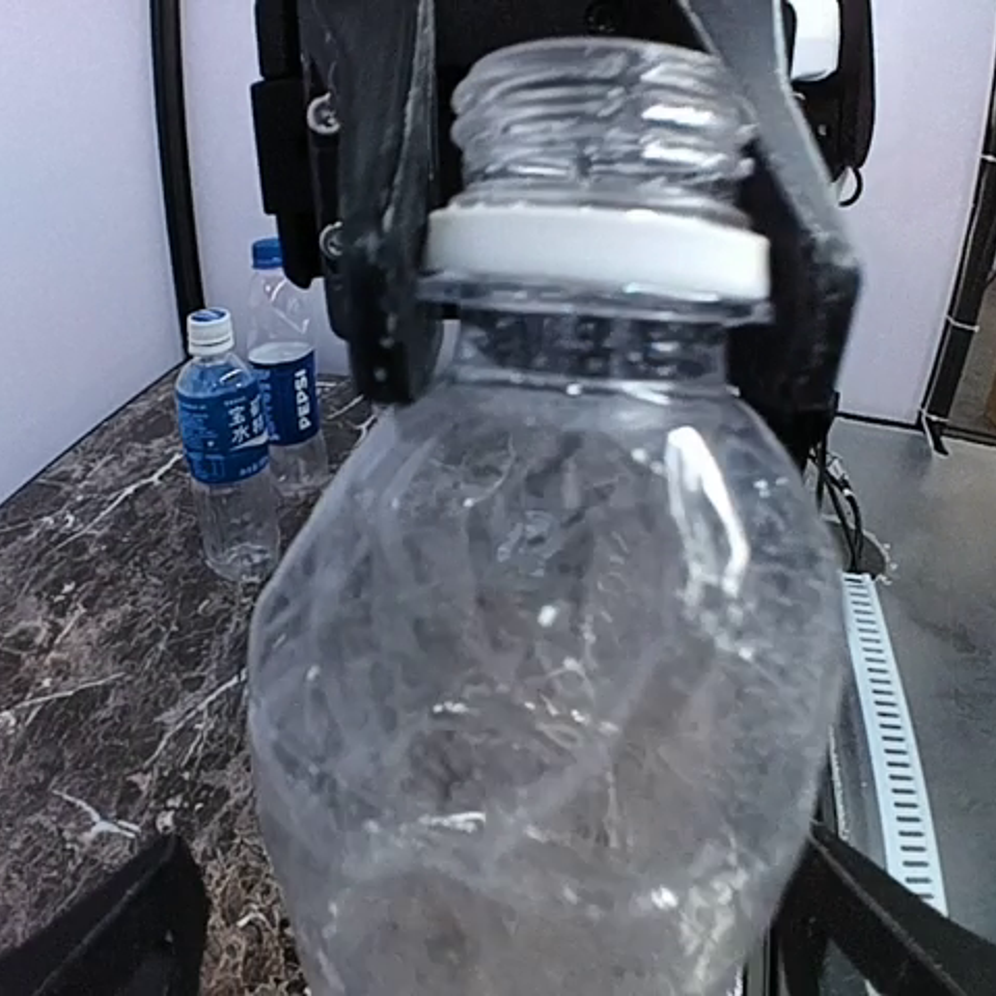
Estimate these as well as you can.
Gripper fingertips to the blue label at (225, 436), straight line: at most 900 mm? Yes
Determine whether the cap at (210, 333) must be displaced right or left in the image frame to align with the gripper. right
